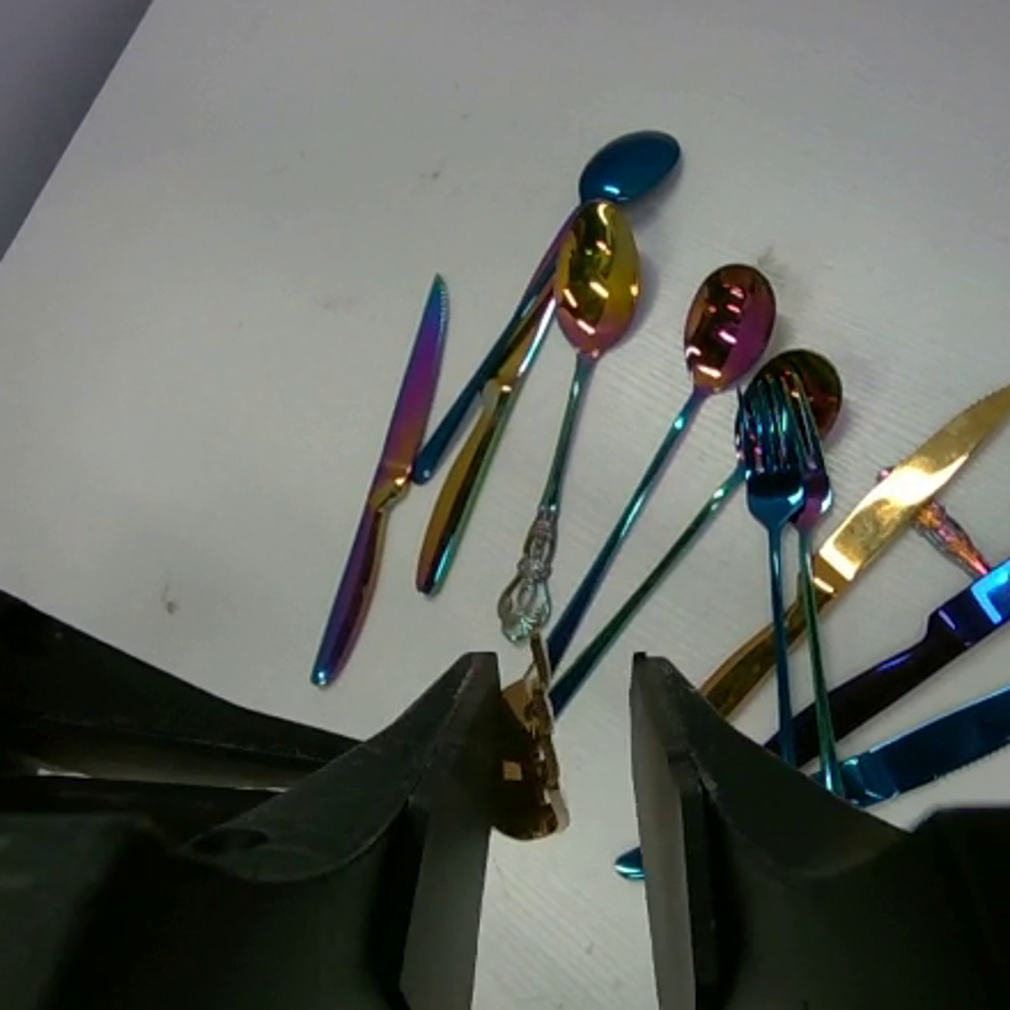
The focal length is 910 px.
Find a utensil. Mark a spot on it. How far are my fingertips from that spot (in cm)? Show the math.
Where the fingertips would meet: at (561, 673), depth ≈ 14.9 cm
Utensil: at (414, 400), depth ≈ 45.7 cm
Ahead = object depth - fingertip depth = 45.7 - 14.9 = 30.8 cm
Right of the fingertips ≈ -7.4 cm
Down from the fingertips ≈ -9.5 cm
Distance = √(ahead² + right² + down²) = √(30.8² + (-7.4)² + (-9.5)²) = 33.1 cm
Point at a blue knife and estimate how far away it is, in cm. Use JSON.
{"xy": [914, 758], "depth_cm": 34.2}
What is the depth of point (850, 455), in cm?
37.4
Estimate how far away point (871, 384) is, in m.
0.376
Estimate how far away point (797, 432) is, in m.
0.369
